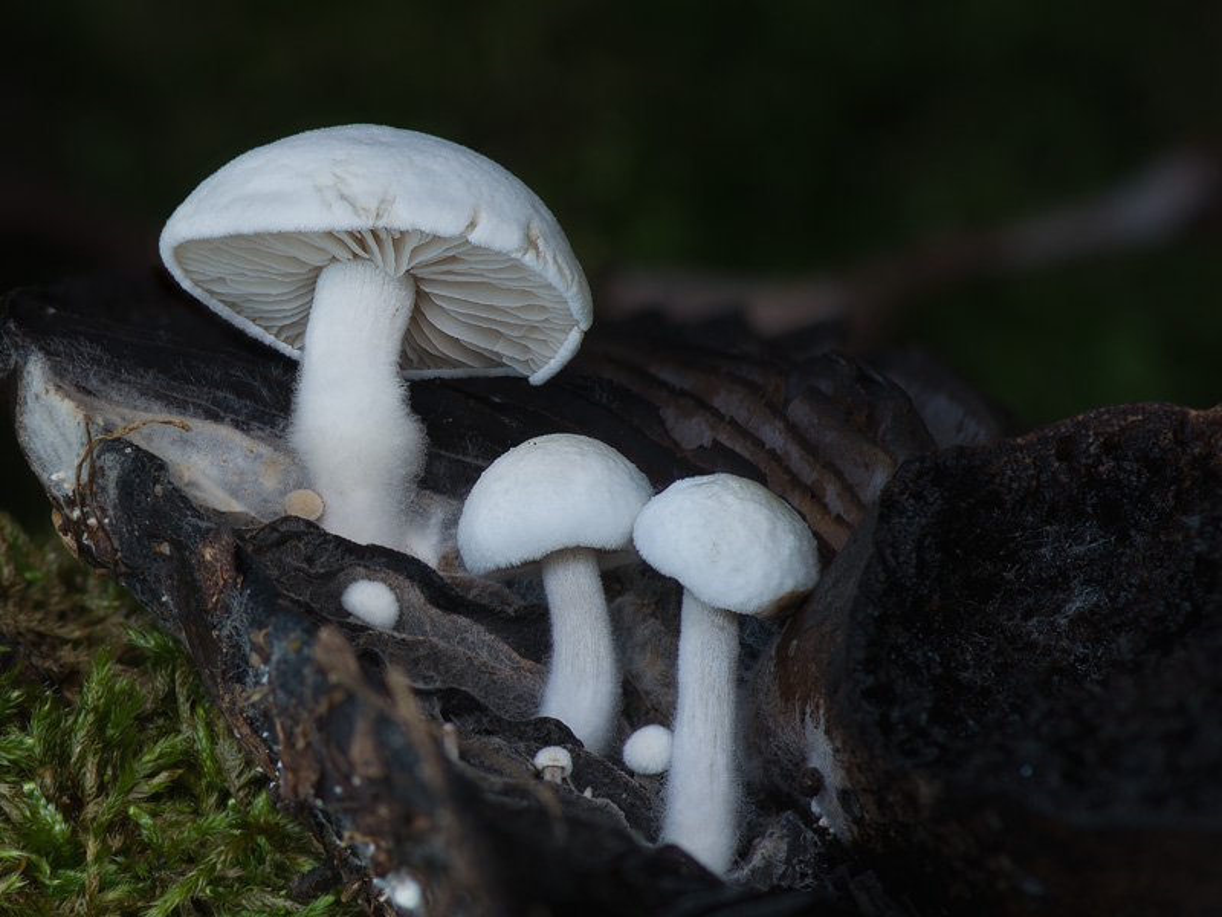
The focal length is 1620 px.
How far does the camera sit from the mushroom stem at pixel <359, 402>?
approximately 6.0 cm
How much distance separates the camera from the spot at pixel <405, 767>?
approximately 4.6 cm
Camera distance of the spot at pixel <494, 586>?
approximately 6.0 cm
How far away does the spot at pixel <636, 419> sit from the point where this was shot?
approximately 6.3 cm
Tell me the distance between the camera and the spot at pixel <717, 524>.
approximately 5.4 cm
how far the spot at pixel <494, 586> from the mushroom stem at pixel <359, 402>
approximately 0.8 cm
